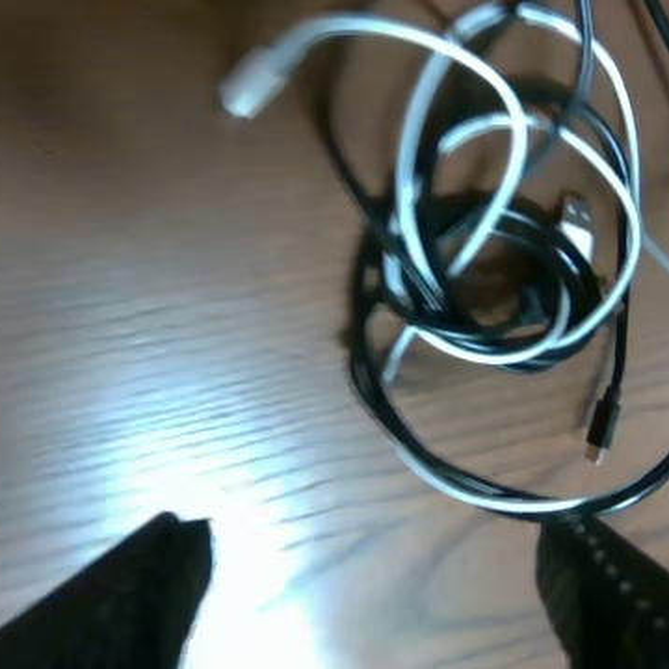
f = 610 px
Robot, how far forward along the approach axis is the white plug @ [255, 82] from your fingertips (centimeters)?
The white plug @ [255, 82]: 11.5 cm.

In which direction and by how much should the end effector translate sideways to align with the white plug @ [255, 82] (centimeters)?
Best guess: 3.4 cm left.

